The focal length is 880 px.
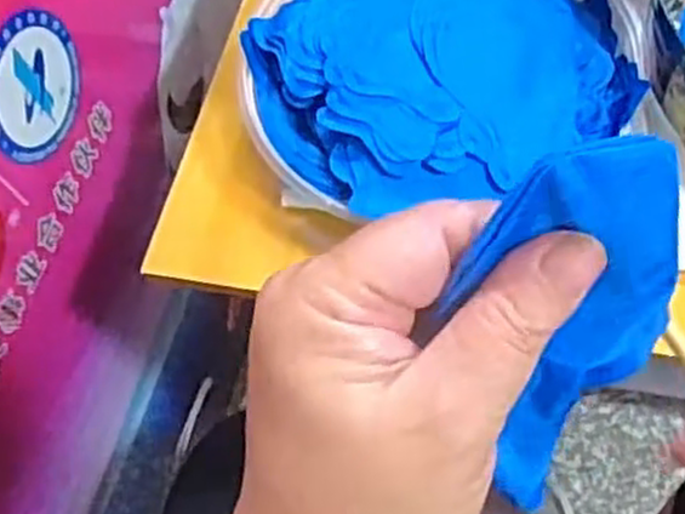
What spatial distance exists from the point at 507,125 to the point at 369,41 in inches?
3.58

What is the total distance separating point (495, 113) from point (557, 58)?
0.059 meters

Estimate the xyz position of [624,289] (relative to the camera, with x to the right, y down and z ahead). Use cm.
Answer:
(7.1, 0.8, 21.5)

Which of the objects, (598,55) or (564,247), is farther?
(598,55)

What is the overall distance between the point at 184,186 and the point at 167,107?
0.551 feet

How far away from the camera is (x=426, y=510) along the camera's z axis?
20.8 cm

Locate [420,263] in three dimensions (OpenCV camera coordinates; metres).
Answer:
(0.020, 0.002, 0.219)

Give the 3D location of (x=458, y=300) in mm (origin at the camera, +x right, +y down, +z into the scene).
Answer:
(30, 11, 220)

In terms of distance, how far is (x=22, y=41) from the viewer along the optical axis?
0.525m

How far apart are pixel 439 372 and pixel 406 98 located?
0.973 ft

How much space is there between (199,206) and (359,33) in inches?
5.49

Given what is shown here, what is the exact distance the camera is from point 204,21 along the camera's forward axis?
2.374 feet

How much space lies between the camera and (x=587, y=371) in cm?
21.9

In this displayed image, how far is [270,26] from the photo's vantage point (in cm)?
52.5

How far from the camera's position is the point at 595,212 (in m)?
0.208

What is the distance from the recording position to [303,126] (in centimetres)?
51.0

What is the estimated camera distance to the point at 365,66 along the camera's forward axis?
0.490m

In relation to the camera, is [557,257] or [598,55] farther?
[598,55]

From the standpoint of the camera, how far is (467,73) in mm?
490

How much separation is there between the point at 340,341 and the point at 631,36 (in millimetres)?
368
